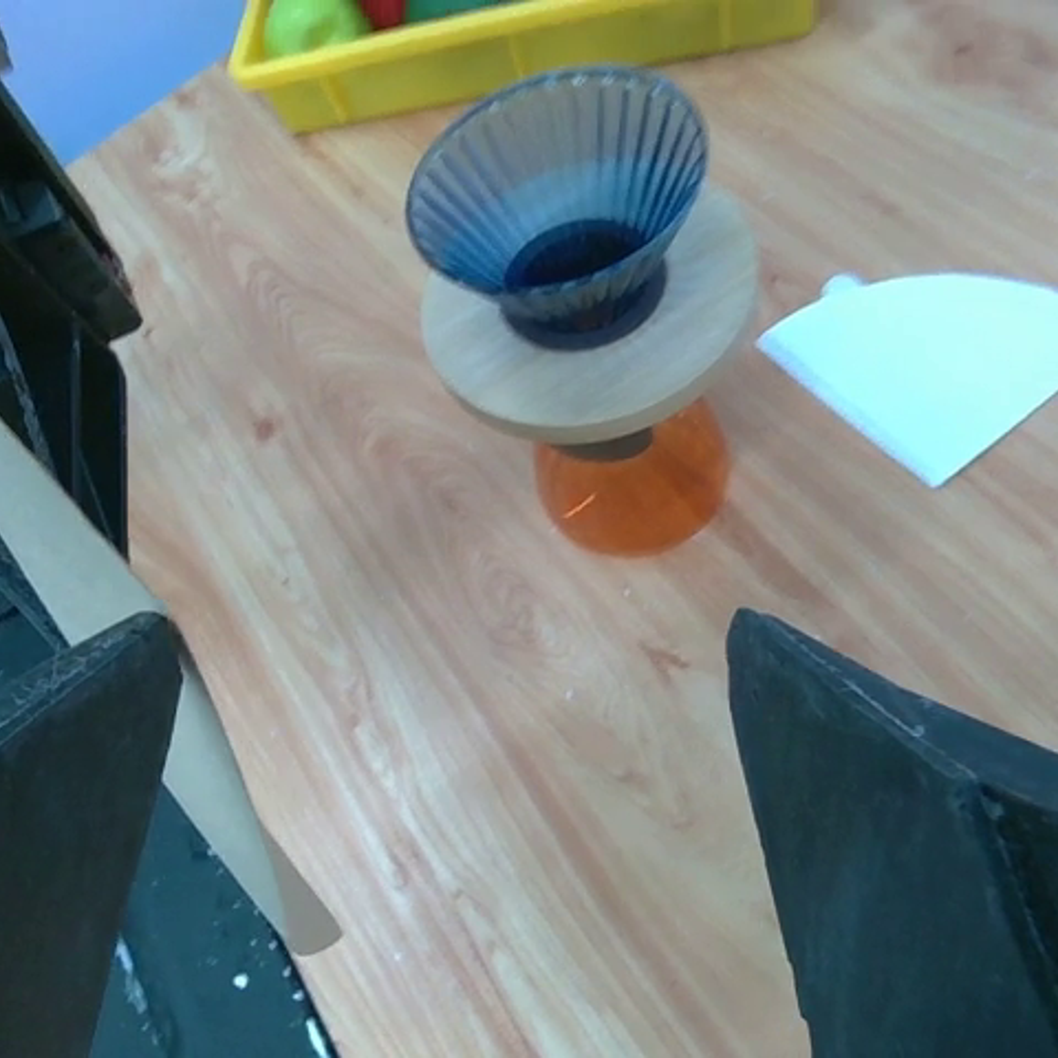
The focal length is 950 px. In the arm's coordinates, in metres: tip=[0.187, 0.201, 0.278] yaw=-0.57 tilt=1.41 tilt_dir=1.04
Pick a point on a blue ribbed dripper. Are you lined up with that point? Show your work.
Blue ribbed dripper: pixel (556, 208)
Going straight down, the gripper lands at: (616, 897)
Offset right in the picture: about 0.016 m, ignoring height (the point only appears left of the landing spot because of the viewpoint)
Offset up in the picture: about 0.209 m
Picture right, in the arm's axes = (cos(yaw), sin(yaw)) = (cos(-0.57), sin(-0.57)) = (0.842, -0.540)
Picture up, in the arm's axes = (-sin(yaw), cos(yaw)) = (0.540, 0.842)
Move = offset right * picture right + offset up * picture up = 0.016 * (0.842, -0.540) + 0.209 * (0.540, 0.842) = (0.126, 0.167) m
Goal = tip + move = (0.187, 0.201) + (0.126, 0.167) = (0.313, 0.368) m
Length of the move = sqrt(0.126^2 + 0.167^2) = 0.209 m
Lined up (within 0.02 m)? 0.209 >= 0.02, so no
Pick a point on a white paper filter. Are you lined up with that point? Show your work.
White paper filter: pixel (951, 362)
Going straight down, the gripper lands at: (616, 897)
Offset right in the picture: about 0.174 m
Offset up in the picture: about 0.221 m
Picture right, in the arm's axes = (cos(yaw), sin(yaw)) = (cos(-0.57), sin(-0.57)) = (0.842, -0.540)
Picture up, in the arm's axes = (-sin(yaw), cos(yaw)) = (0.540, 0.842)
Move = offset right * picture right + offset up * picture up = 0.174 * (0.842, -0.540) + 0.221 * (0.540, 0.842) = (0.266, 0.092) m
Goal = tip + move = (0.187, 0.201) + (0.266, 0.092) = (0.453, 0.293) m
Length of the move = sqrt(0.266^2 + 0.092^2) = 0.281 m
Lined up (within 0.02 m)? 0.281 >= 0.02, so no
